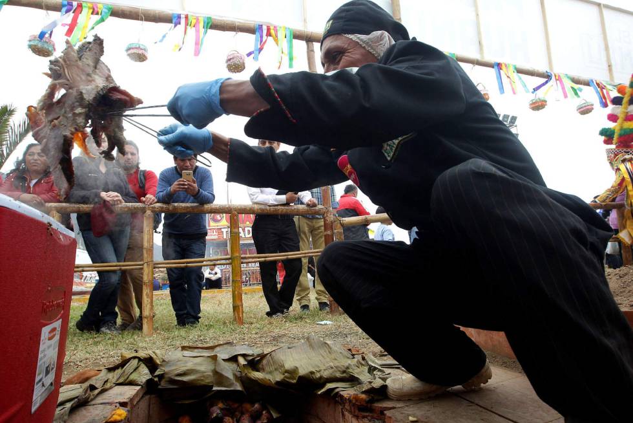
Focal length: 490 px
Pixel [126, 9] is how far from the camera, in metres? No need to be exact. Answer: 5.33
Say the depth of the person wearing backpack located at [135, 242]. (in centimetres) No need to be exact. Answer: 457
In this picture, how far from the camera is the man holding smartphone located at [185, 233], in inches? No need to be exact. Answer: 178
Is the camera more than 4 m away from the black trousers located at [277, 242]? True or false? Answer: True.
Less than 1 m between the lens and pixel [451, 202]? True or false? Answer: False.
